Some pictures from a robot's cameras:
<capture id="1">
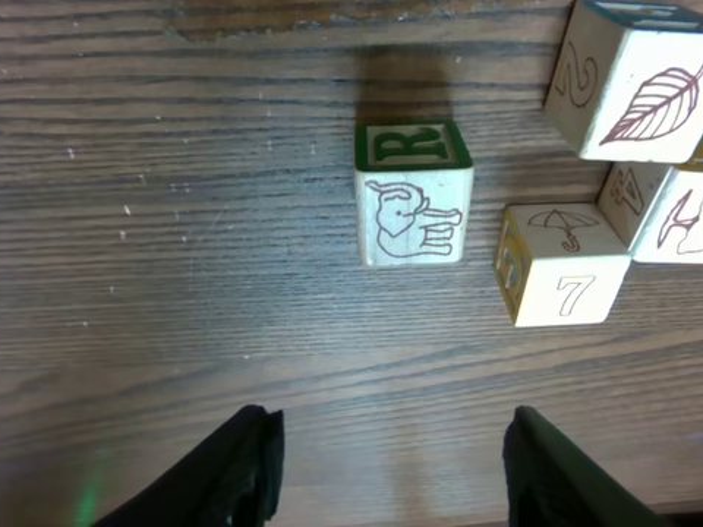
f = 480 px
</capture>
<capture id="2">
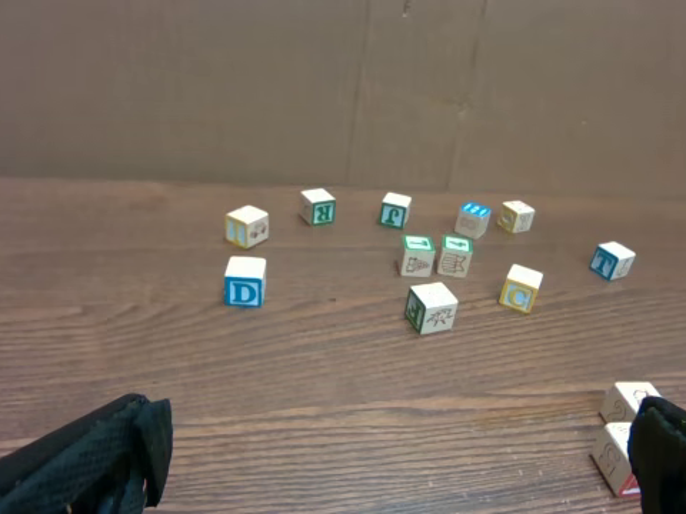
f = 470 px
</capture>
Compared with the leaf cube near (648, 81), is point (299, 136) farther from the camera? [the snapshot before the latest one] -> Yes
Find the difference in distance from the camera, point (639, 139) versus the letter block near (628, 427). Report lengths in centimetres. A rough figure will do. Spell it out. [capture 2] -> Sixty centimetres
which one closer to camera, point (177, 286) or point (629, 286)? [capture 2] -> Point (177, 286)
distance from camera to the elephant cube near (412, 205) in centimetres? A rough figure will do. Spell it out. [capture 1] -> Twelve centimetres
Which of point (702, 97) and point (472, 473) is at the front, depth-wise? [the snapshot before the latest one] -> Point (702, 97)
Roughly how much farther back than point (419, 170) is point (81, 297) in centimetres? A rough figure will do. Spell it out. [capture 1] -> Seven centimetres
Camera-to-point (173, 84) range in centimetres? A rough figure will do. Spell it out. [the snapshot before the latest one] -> Thirteen centimetres
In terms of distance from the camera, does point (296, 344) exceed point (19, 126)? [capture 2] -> No
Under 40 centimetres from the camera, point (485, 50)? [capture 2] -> No
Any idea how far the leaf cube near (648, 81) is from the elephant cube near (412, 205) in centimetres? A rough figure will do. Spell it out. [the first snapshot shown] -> Six centimetres
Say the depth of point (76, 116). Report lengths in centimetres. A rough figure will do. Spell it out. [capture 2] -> Fifty-five centimetres
